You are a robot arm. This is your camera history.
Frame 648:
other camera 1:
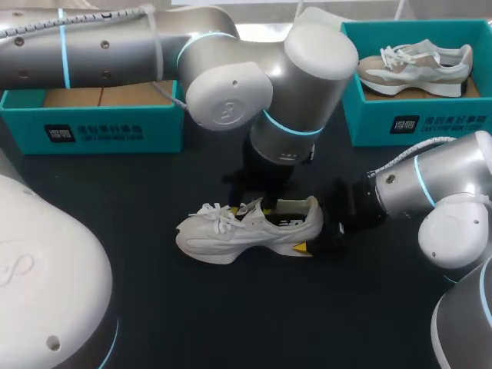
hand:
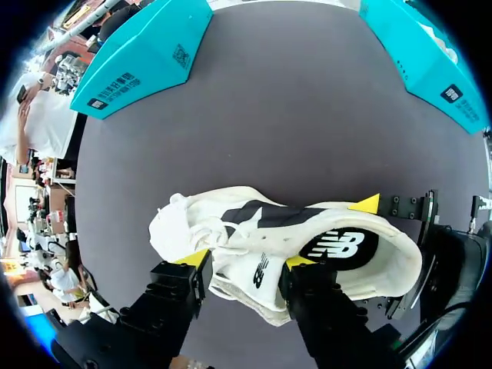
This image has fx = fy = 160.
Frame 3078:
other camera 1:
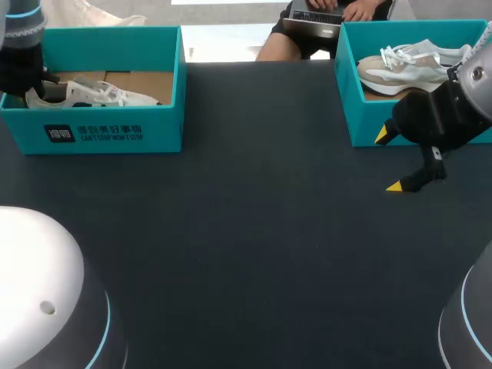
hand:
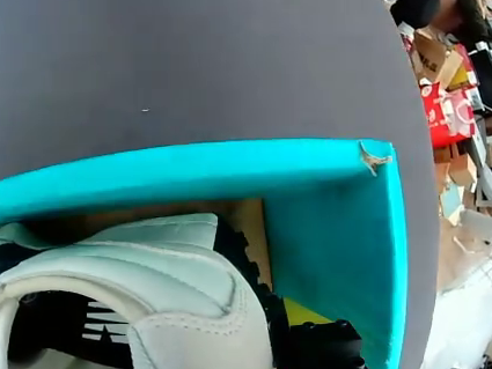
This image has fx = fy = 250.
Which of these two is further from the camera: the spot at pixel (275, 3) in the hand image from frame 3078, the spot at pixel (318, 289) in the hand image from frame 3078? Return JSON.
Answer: {"value": "spot at pixel (275, 3) in the hand image from frame 3078"}
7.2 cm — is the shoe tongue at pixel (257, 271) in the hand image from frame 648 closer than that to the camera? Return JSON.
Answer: {"value": false}
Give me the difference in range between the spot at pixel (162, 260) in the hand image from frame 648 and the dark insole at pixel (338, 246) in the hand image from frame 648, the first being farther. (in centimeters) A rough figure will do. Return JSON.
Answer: {"value_cm": 10}
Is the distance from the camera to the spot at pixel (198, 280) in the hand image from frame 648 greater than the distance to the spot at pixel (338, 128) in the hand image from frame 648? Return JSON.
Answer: {"value": false}
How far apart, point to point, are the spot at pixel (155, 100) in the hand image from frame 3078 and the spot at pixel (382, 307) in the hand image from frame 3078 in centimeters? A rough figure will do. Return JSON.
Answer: {"value_cm": 21}
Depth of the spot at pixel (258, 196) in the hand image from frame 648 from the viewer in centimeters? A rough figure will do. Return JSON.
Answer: {"value_cm": 19}
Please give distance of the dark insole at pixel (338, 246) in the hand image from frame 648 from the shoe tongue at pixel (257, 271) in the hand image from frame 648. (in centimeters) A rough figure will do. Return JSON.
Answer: {"value_cm": 10}
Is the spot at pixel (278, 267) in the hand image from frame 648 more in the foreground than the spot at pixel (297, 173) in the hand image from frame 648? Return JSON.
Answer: {"value": true}
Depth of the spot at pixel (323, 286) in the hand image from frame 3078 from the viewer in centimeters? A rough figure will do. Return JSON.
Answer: {"value_cm": 10}
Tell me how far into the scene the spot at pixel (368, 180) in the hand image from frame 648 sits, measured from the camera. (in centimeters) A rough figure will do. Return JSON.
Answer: {"value_cm": 16}
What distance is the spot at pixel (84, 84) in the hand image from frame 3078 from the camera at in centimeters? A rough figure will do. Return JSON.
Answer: {"value_cm": 18}
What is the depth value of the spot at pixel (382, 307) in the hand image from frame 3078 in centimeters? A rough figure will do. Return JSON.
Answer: {"value_cm": 6}
